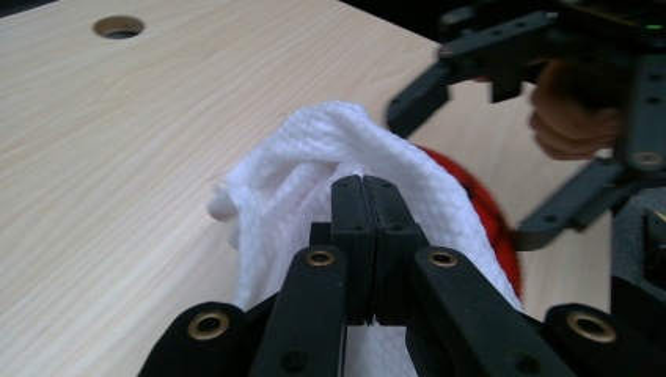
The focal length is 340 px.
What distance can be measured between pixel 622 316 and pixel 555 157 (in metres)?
0.224

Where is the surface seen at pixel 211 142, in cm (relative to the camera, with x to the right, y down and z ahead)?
(-10.2, -3.9, 28.5)

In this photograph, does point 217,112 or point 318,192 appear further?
point 217,112

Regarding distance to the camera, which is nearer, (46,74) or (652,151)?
(652,151)

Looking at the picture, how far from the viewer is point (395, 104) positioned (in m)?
0.166

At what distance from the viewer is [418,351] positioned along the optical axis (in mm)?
73

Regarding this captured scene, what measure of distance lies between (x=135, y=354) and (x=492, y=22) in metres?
0.255

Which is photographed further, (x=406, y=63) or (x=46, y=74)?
(x=406, y=63)

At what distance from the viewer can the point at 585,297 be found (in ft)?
0.816

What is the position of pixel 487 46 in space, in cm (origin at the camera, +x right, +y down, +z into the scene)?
(7.2, -6.6, 15.7)

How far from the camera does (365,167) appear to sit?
114 millimetres

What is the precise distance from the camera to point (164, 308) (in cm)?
20.0

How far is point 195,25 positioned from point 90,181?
233 mm

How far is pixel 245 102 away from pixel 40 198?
0.565ft

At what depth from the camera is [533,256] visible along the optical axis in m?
0.264

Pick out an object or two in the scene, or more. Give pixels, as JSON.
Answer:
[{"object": "ball", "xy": [483, 212]}, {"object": "wipe", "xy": [299, 157]}]

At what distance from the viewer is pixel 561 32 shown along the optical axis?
0.152 metres

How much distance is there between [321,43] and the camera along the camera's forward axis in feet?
1.335
